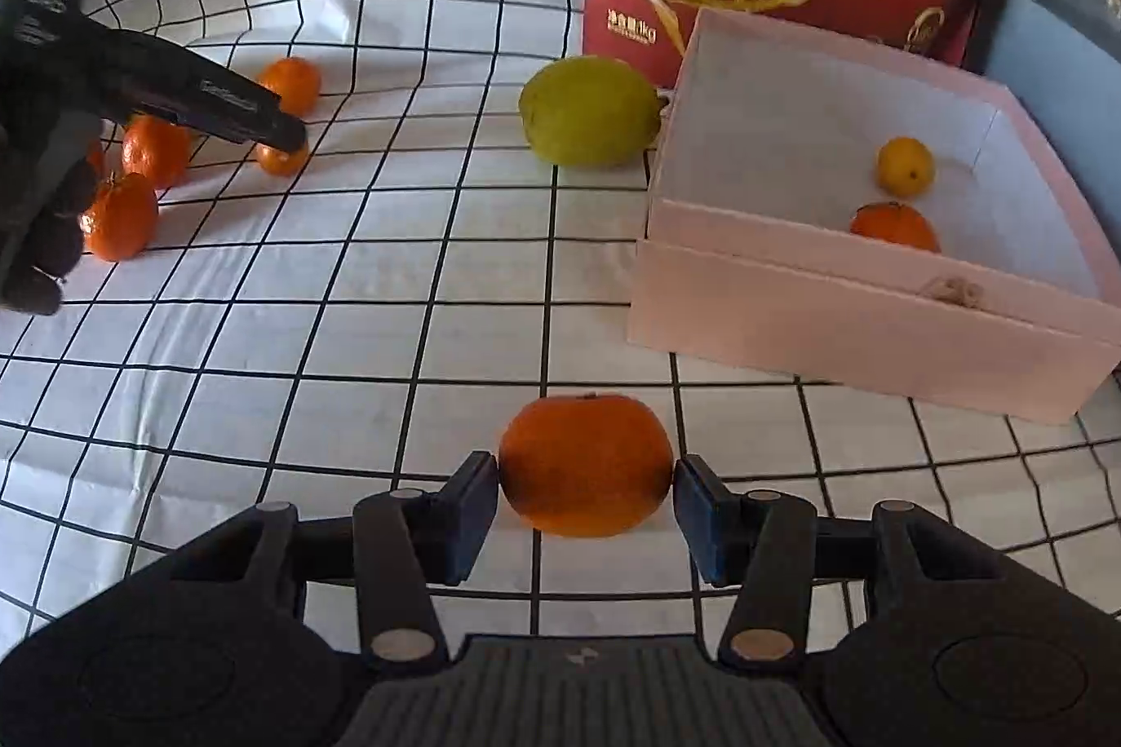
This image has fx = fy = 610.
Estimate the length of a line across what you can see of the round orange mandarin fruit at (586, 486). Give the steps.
Actual size ≈ 3.1 cm
Endpoints: (583, 395), (588, 538)
Size in the image = √((588 - 583)² + (538 - 395)²) = 143 px
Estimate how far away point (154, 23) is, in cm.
35.0
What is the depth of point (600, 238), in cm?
26.9
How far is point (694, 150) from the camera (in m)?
0.314
